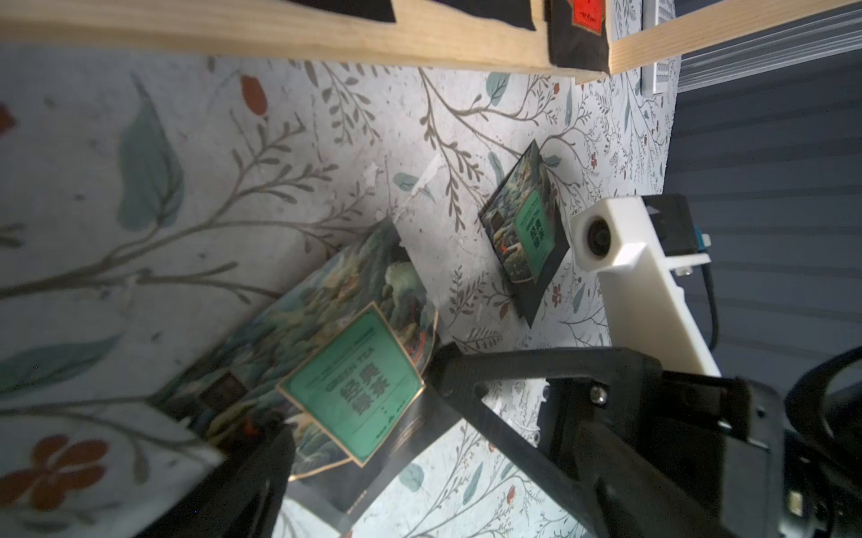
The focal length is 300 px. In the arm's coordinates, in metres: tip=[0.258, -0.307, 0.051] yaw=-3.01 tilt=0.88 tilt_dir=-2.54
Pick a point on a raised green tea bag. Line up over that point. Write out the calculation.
Raised green tea bag: at (344, 386)
Going straight down, the gripper lands at: (373, 402)
Offset right in the picture ~ -0.012 m
Offset up in the picture ~ 0.011 m
Picture right, in the arm's axes = (cos(yaw), sin(yaw)) = (cos(-3.01), sin(-3.01)) = (-0.991, -0.131)
Picture up, in the arm's axes = (-sin(yaw), cos(yaw)) = (0.131, -0.991)
Move = offset right * picture right + offset up * picture up = -0.012 * (-0.991, -0.131) + 0.011 * (0.131, -0.991) = (0.013, -0.009) m
New position = tip + move = (0.258, -0.307) + (0.013, -0.009) = (0.271, -0.316) m
Length of the move = sqrt(0.013**2 + (-0.009)**2) = 0.016 m
Lined up before moving (within 0.02 m)? 0.016 < 0.02, so yes
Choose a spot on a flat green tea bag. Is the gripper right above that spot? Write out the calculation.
Flat green tea bag: at (524, 233)
Going straight down, the gripper lands at: (373, 402)
Offset right in the picture ~ 0.112 m
Offset up in the picture ~ 0.060 m
Picture right, in the arm's axes = (cos(yaw), sin(yaw)) = (cos(-3.01), sin(-3.01)) = (-0.991, -0.131)
Picture up, in the arm's axes = (-sin(yaw), cos(yaw)) = (0.131, -0.991)
Move = offset right * picture right + offset up * picture up = 0.112 * (-0.991, -0.131) + 0.060 * (0.131, -0.991) = (-0.103, -0.074) m
New position = tip + move = (0.258, -0.307) + (-0.103, -0.074) = (0.155, -0.381) m
Length of the move = sqrt((-0.103)**2 + (-0.074)**2) = 0.127 m
Lined up (within 0.02 m)? 0.127 >= 0.02, so no
